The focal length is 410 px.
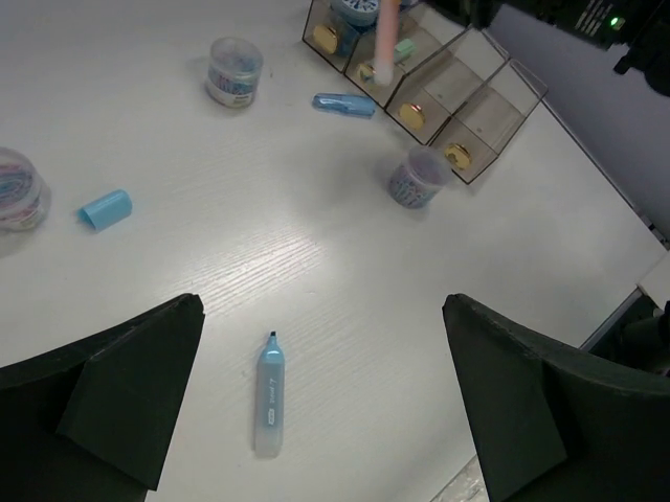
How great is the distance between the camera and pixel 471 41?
72.1 cm

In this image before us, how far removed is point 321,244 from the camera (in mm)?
446

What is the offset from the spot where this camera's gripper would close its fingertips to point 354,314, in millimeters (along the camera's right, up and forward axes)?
(23, -43, 275)

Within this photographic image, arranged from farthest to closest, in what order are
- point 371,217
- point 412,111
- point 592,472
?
point 412,111 → point 371,217 → point 592,472

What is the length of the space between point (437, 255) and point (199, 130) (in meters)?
0.310

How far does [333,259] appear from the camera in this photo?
44.3 cm

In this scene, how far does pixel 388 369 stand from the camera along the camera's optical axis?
0.411 metres

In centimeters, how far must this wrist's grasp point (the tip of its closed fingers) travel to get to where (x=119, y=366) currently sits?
7.1

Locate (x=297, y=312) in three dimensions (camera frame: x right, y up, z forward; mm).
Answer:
(-40, -54, 404)

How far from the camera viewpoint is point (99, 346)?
0.094 meters

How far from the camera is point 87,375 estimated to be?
0.276 ft

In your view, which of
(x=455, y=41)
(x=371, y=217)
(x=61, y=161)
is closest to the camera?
(x=61, y=161)

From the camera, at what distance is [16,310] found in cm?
32.5

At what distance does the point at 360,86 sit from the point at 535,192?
0.301m

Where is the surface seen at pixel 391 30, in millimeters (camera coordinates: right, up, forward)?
(46, 197, 354)

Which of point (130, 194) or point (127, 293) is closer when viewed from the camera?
point (127, 293)

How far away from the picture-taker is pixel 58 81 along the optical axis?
422mm

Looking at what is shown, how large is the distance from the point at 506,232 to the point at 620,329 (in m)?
0.198

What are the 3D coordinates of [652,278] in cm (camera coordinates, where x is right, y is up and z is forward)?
(47.5, -3.3, 61.1)

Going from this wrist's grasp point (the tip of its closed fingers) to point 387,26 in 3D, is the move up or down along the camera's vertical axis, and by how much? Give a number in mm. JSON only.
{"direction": "up", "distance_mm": 216}

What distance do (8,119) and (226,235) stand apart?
23.2 centimetres

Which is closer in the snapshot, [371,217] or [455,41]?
[371,217]

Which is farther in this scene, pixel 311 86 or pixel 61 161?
pixel 311 86

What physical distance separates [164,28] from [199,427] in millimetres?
465

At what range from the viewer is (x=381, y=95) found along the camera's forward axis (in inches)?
21.87

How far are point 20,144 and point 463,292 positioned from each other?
48.2cm

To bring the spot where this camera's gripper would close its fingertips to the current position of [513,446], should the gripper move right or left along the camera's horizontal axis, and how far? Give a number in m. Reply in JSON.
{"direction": "right", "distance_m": 0.046}
